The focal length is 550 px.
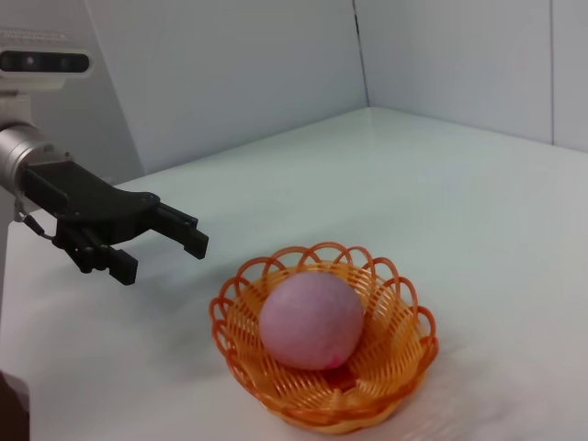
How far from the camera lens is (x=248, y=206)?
64.7 centimetres

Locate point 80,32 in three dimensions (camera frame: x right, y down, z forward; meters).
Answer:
(-0.301, -0.259, 0.770)

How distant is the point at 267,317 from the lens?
0.333m

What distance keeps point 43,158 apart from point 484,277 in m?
0.352

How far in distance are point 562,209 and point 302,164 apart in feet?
1.152

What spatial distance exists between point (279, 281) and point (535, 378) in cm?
18.2

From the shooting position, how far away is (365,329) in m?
0.359

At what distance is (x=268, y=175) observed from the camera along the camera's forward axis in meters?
0.740

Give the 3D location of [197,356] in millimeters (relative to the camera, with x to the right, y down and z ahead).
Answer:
(-72, 96, 394)

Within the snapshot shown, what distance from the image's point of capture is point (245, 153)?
33.85 inches

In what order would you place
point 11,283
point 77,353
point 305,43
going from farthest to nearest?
point 305,43 → point 11,283 → point 77,353

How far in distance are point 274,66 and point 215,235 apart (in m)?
0.397

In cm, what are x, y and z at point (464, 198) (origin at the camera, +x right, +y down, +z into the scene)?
(16.1, -2.2, 54.5)

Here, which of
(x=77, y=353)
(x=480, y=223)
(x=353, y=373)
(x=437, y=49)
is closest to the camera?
(x=353, y=373)

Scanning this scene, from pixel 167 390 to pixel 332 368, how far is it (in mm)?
113

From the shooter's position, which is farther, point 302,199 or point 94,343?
point 302,199

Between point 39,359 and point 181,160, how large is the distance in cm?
48.4

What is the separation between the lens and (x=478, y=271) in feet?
1.385

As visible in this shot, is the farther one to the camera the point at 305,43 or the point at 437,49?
the point at 305,43

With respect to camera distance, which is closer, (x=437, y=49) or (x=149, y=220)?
(x=149, y=220)

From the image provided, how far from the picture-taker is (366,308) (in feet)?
1.219

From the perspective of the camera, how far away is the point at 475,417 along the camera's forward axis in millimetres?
295

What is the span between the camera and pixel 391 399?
0.279 m
